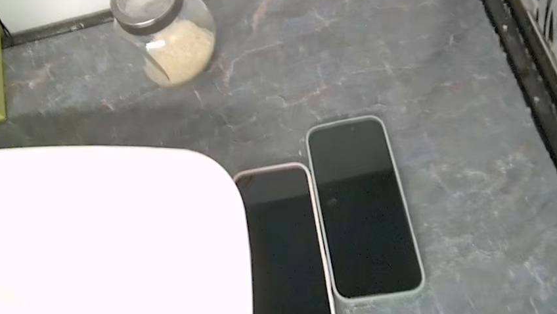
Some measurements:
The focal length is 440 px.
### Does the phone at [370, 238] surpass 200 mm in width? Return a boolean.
false

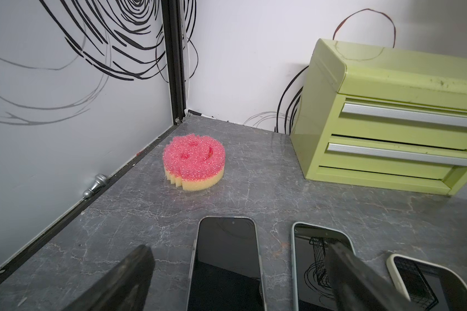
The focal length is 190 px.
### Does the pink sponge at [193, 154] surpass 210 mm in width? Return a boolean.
false

